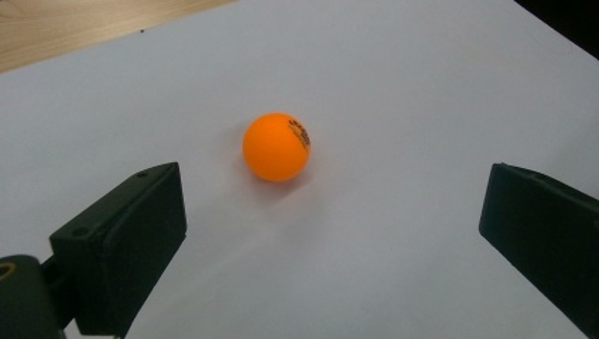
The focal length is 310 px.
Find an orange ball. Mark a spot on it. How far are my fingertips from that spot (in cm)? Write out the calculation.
Where the fingertips would meet: at (327, 187), depth ≈ 11.2 cm
Orange ball: at (276, 139), depth ≈ 16.7 cm
Forward = object depth - fingertip depth = 16.7 - 11.2 = 5.5 cm
Right of the fingertips ≈ -2.3 cm
Down from the fingertips ≈ -2.3 cm
Distance = √(forward² + right² + down²) = √(5.5² + (-2.3)² + (-2.3)²) = 6.4 cm
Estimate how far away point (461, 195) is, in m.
0.218
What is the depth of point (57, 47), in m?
0.237
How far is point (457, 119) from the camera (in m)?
0.254
